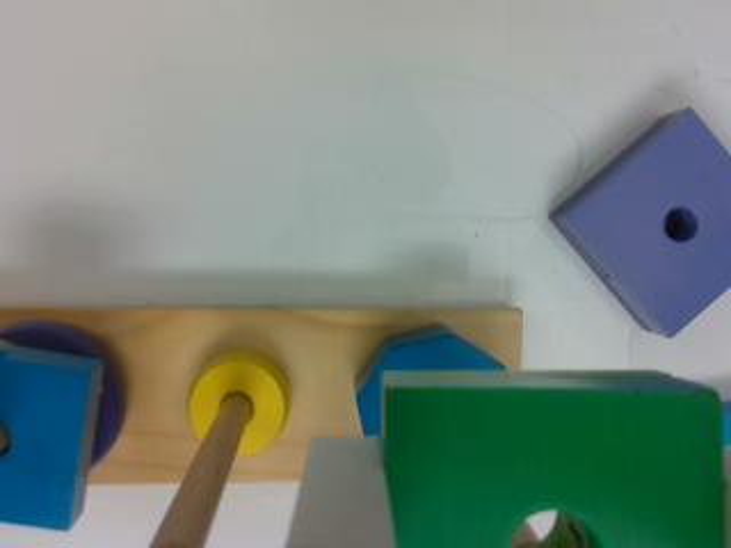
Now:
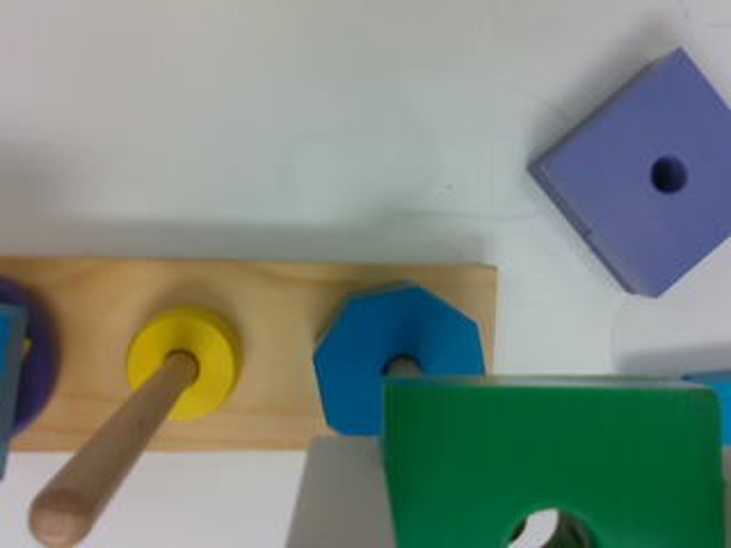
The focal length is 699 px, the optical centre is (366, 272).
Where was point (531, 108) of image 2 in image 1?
[551, 162]
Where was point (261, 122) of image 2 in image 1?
[304, 180]
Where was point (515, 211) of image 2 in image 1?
[538, 256]
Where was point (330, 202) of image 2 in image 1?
[367, 251]
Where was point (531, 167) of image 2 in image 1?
[552, 216]
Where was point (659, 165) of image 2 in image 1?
[671, 215]
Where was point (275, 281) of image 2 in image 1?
[319, 327]
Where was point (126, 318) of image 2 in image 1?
[186, 362]
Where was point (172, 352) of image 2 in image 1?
[229, 395]
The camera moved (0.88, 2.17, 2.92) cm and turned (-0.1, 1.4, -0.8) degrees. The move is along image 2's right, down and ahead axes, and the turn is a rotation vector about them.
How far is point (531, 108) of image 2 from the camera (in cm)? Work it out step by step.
Match in image 1: (551, 162)
Lens distortion: small
Without the rotation = (551, 162) rotated by (0.1, -1.4, 0.8) degrees = (534, 164)
Disparity in y = 164 − 108 = 56 px
Pixels from centre = 164 − 272 = -108 px
Depth = (focal length × move down − pixels from centre × move ahead) ÷ disparity = (699 × 2.17 − (-108) × 2.92) ÷ 56 = (1516.83 − (-315.36)) ÷ 56 = 1832.19 ÷ 56 = 32.7 cm
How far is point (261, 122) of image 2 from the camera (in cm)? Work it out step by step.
Match in image 1: (304, 180)
Lens distortion: small
Without the rotation = (304, 180) rotated by (0.1, -1.4, 0.8) degrees = (288, 178)
Disparity in y = 178 − 122 = 56 px
Pixels from centre = 178 − 272 = -94 px
Depth = (focal length × move down − pixels from centre × move ahead) ÷ disparity = (699 × 2.17 − (-94) × 2.92) ÷ 56 = (1516.83 − (-274.48)) ÷ 56 = 1791.31 ÷ 56 = 32.0 cm
